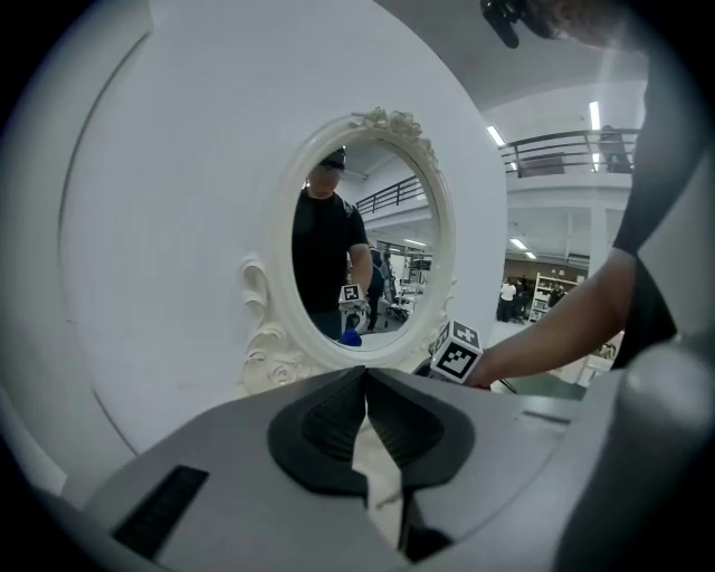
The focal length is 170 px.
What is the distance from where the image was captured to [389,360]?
0.470 meters

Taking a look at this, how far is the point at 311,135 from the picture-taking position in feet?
0.850

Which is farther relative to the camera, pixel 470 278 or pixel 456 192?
pixel 470 278

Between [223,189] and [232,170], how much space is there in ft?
0.138

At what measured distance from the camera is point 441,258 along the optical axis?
1.757 ft

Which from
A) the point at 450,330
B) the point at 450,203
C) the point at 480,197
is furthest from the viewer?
the point at 480,197

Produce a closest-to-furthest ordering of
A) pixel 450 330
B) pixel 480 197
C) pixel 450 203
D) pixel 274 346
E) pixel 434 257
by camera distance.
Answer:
pixel 450 330 < pixel 274 346 < pixel 450 203 < pixel 434 257 < pixel 480 197

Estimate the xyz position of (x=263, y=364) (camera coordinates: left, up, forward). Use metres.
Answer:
(0.201, -0.165, 0.304)

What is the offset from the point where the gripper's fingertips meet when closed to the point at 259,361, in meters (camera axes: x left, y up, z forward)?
(0.214, -0.103, 0.190)

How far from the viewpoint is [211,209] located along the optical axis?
0.797ft

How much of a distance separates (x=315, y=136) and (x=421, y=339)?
62.0cm

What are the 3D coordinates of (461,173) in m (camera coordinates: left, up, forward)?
(-0.409, 0.449, 0.542)

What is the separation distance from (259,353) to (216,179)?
35.8cm

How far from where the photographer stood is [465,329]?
27.1cm

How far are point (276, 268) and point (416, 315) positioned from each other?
0.448 m

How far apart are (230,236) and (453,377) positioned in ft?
1.550

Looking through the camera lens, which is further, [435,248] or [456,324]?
[435,248]

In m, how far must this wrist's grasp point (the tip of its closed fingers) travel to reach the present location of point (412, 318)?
0.471

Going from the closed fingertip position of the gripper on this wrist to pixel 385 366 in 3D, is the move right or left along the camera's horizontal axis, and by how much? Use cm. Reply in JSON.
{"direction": "right", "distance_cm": 6.9}

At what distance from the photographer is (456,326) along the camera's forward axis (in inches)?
10.65

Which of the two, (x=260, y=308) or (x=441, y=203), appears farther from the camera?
(x=441, y=203)

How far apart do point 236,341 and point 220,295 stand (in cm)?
10.4

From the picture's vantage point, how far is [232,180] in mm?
249

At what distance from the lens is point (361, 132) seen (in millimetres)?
306

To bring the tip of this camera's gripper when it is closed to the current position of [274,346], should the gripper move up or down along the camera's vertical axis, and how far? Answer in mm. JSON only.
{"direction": "down", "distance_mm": 72}

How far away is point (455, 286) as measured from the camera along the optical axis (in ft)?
1.892

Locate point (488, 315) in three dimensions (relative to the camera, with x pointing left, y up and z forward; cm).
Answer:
(-80.4, -18.9, 89.5)
